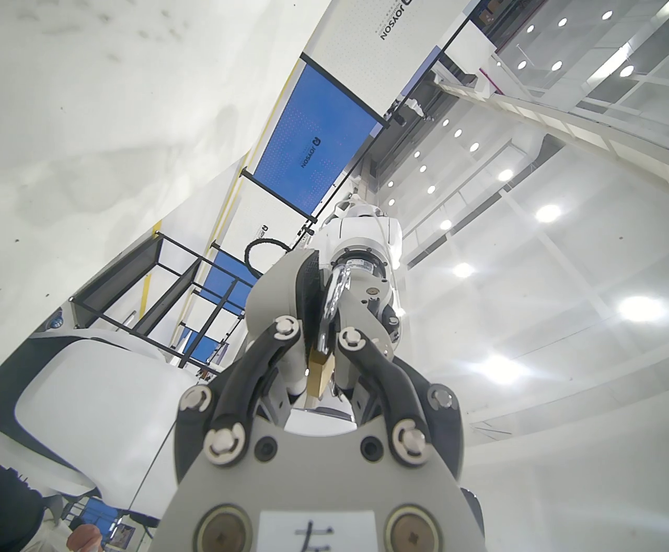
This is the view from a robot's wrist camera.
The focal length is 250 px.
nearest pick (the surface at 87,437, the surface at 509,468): The surface at 87,437.
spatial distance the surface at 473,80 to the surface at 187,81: 13.98 meters.
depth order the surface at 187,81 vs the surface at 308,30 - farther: The surface at 308,30.
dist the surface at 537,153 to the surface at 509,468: 9.71 meters.
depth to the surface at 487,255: 8.38 meters.
